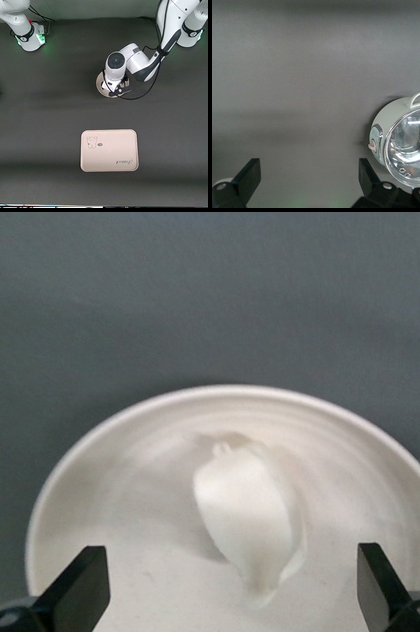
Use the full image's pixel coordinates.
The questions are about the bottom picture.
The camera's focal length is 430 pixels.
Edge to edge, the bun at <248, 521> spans 4.5 cm.
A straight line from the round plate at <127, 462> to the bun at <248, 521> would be 6.2 cm long.
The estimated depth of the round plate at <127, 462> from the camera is 19.1 cm.
